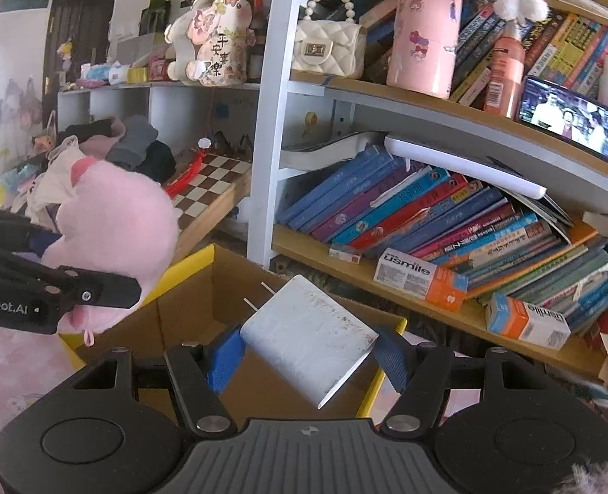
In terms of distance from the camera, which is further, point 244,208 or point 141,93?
point 141,93

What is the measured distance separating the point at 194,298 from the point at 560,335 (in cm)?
52.3

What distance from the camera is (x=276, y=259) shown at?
0.596 meters

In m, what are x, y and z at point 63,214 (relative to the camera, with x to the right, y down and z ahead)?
(-0.139, -0.020, 0.148)

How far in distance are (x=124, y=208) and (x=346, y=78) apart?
1.177ft

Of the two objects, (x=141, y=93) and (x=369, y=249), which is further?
(x=141, y=93)

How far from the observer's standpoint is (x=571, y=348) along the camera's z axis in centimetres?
37.2

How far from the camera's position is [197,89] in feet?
2.552

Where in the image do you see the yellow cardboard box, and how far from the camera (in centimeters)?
[197,285], 36.3 centimeters

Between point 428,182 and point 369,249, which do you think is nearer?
point 428,182

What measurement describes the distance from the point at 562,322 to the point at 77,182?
0.600 meters

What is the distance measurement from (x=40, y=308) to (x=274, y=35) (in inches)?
18.11

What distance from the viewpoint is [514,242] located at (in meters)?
0.416

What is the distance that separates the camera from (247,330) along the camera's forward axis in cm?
13.2

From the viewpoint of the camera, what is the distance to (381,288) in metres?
0.482

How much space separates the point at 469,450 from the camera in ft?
0.140

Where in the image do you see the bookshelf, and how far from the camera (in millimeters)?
[448, 103], 347 millimeters

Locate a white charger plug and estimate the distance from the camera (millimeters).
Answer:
(310, 341), 128 millimeters

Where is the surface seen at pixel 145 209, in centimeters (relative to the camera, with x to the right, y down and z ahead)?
(-8.6, -2.1, 16.1)

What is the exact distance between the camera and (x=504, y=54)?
29.2 cm
